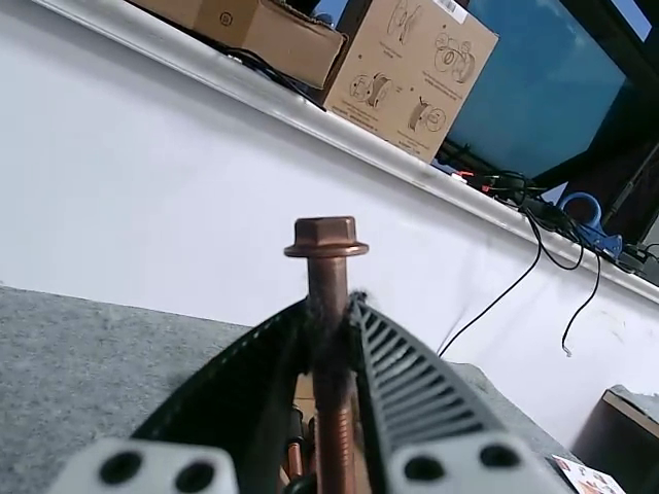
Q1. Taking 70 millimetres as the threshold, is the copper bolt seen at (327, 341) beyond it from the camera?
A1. Yes

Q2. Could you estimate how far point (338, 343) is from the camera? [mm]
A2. 117 millimetres

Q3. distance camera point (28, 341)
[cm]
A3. 36.5 centimetres

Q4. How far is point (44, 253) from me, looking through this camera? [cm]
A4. 42.6 centimetres

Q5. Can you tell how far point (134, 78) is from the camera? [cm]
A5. 40.1 centimetres

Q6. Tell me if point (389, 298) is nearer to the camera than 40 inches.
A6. Yes

